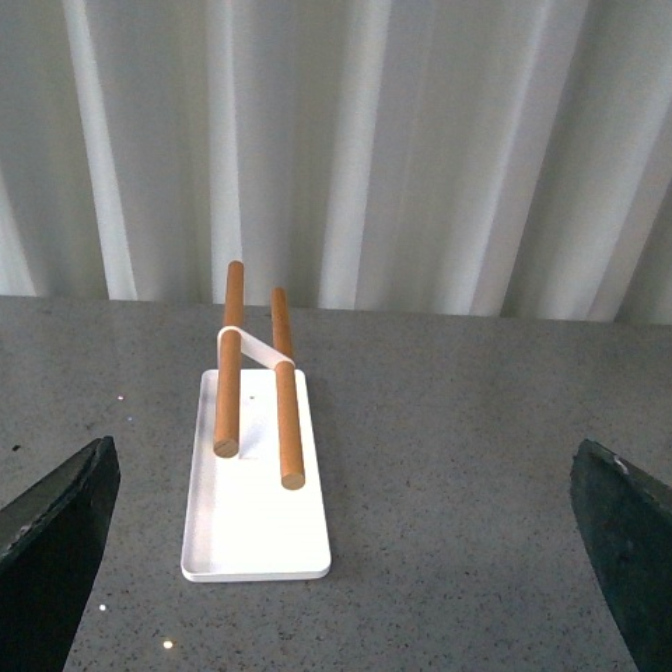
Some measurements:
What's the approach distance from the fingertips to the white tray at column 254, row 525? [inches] 8.7 inches.
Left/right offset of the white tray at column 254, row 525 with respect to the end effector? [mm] 35 millimetres to the left.
